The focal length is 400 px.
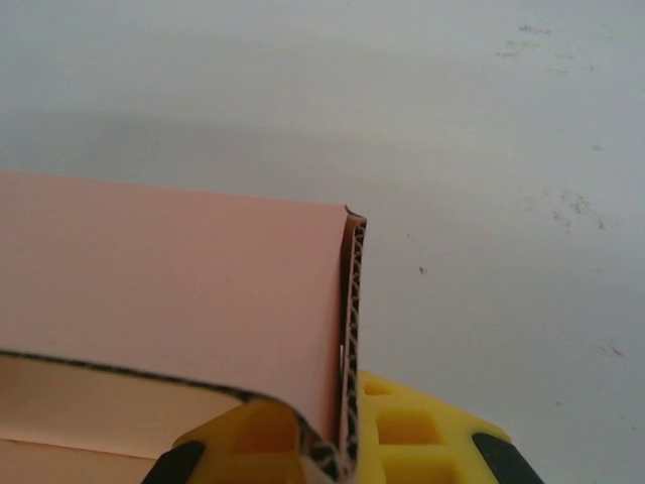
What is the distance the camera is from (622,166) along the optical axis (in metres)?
0.229

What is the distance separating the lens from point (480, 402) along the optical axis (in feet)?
0.594

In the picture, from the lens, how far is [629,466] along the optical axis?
0.173 m

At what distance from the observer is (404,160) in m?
0.227

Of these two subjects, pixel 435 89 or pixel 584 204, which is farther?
pixel 435 89

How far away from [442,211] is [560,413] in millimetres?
112

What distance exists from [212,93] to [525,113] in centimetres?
19.3

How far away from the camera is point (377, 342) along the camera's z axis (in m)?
0.190

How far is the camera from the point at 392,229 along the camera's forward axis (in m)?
0.211

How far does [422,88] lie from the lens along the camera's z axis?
24.6 centimetres

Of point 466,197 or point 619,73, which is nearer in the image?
point 466,197

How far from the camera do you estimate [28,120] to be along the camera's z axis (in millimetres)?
230

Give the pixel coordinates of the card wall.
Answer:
(171, 272)

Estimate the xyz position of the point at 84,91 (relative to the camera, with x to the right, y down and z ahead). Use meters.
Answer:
(-0.147, -0.092, 0.238)

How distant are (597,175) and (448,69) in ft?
0.361

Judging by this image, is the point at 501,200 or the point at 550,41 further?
the point at 550,41

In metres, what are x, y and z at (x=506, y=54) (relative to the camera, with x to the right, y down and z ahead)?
(0.120, -0.123, 0.257)

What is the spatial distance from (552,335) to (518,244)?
49 mm
